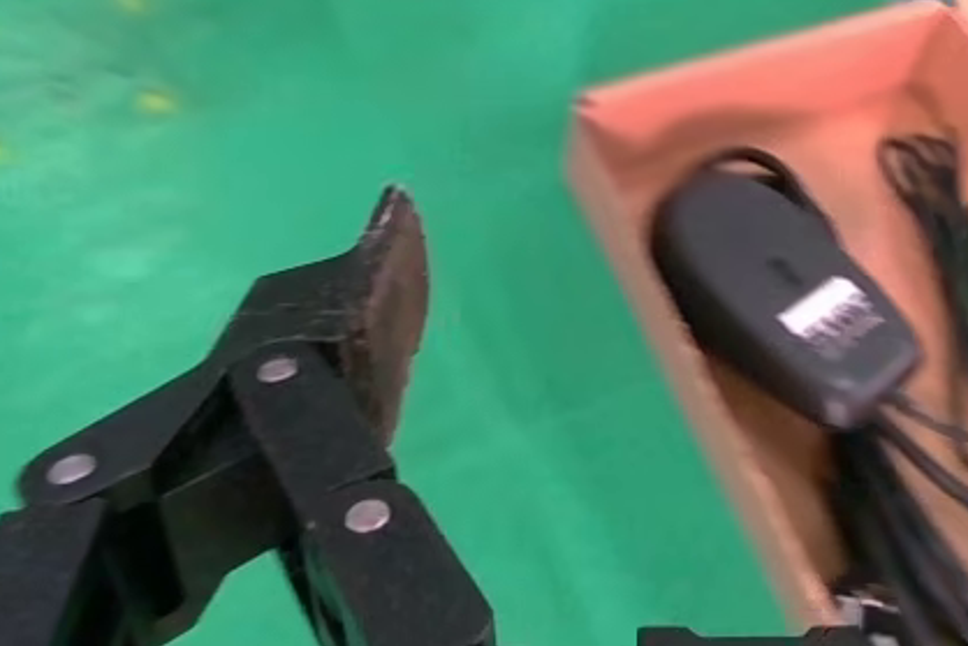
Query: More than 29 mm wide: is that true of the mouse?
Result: Yes.
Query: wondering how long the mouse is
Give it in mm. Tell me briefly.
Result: 101 mm end to end.
